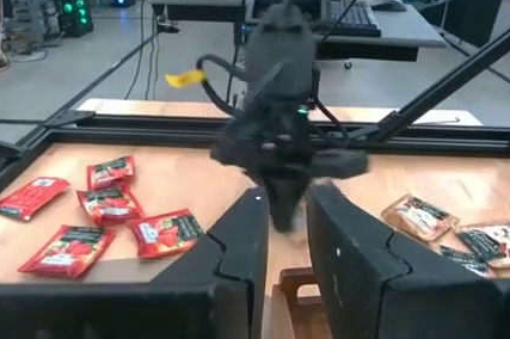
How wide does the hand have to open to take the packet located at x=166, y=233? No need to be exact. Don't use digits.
Seven centimetres
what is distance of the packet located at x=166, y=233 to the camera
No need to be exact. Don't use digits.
Forty-two centimetres
